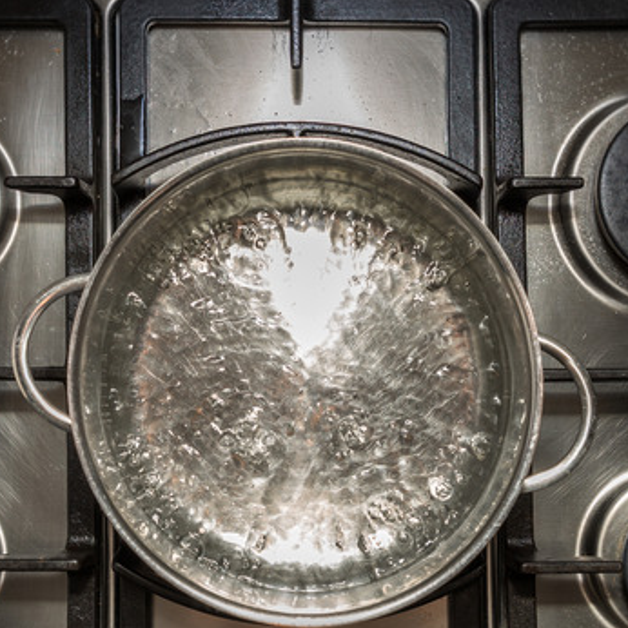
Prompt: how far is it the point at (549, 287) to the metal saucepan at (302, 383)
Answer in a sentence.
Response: From the point at (549, 287) to the metal saucepan at (302, 383) it is 14.9 centimetres.

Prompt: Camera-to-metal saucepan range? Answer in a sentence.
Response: Seen from the camera, the metal saucepan lies at a depth of 49.4 centimetres.

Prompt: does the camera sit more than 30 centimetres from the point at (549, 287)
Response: yes

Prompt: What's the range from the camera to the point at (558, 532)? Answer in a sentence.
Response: The camera is separated from the point at (558, 532) by 53.2 centimetres.

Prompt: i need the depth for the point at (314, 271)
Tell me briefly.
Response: The scene depth at the point at (314, 271) is 50.3 centimetres.

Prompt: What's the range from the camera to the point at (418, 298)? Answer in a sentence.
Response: The distance between the camera and the point at (418, 298) comes out to 50.0 centimetres.

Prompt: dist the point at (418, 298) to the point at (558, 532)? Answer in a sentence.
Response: The Euclidean distance from the point at (418, 298) to the point at (558, 532) measures 15.1 centimetres.

